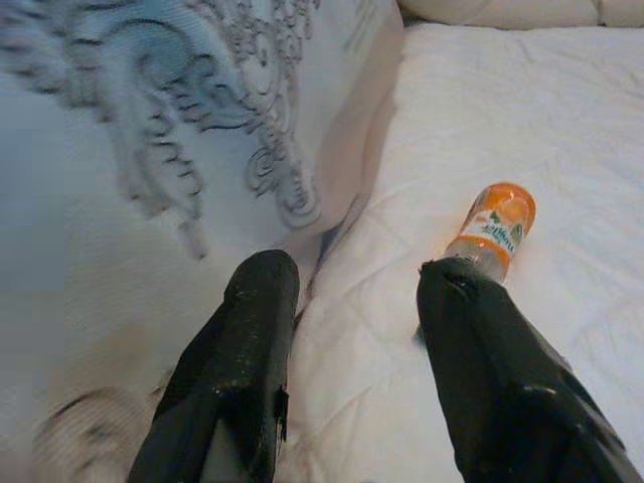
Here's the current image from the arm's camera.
Compute the depth of the surface at (131, 130) in camera coordinates.
Around 146 millimetres
Given the surface at (41, 379) and the surface at (333, 414), return the one closer to the camera.
The surface at (41, 379)
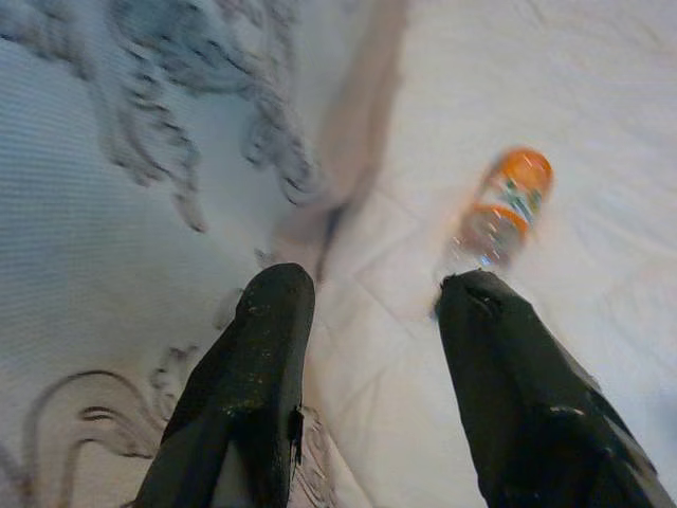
Compute the depth of the surface at (382, 183) in camera coordinates.
Around 444 millimetres
Given the surface at (318, 451) and the surface at (590, 177), return the one closer to the camera.
The surface at (318, 451)
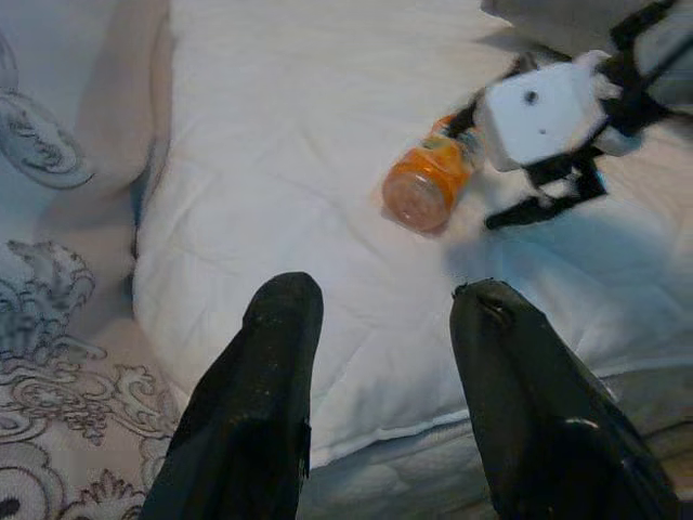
Compute the depth of the surface at (247, 203) in camera coordinates.
Around 389 millimetres
Given the surface at (287, 62) and the surface at (129, 335), return the one closer to the camera.
The surface at (129, 335)
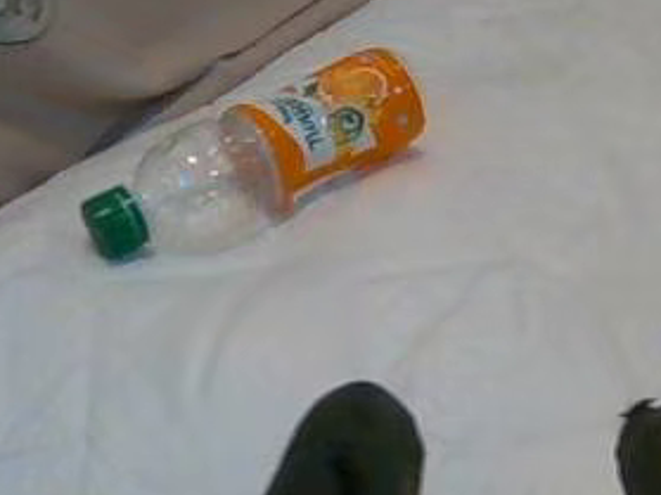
Compute the depth of the surface at (460, 377) in camera coordinates.
Around 385 millimetres
Given the surface at (403, 24) and the surface at (36, 48), return the one closer to the camera.
The surface at (36, 48)
